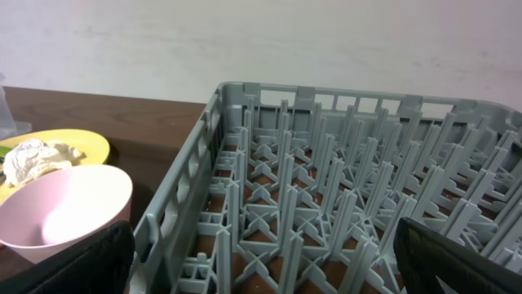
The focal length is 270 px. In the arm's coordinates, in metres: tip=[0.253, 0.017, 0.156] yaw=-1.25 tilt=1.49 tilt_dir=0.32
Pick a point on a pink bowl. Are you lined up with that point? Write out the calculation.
Pink bowl: pixel (66, 207)
Where the gripper would land if lowered vertically: below the image
Gap right in the image ≈ -0.216 m
Gap up in the image ≈ 0.158 m
Image right, in the arm's axes = (cos(yaw), sin(yaw)) = (cos(-1.25), sin(-1.25)) = (0.315, -0.949)
Image up, in the arm's axes = (-sin(yaw), cos(yaw)) = (0.949, 0.315)
Move = gap right × image right + gap up × image up = -0.216 × (0.315, -0.949) + 0.158 × (0.949, 0.315) = (0.082, 0.255) m
New position = tip + move = (0.253, 0.017) + (0.082, 0.255) = (0.335, 0.272) m
Distance to move = √(0.082² + 0.255²) = 0.268 m
Lined up (within 0.02 m)? 0.268 ≥ 0.02, so no
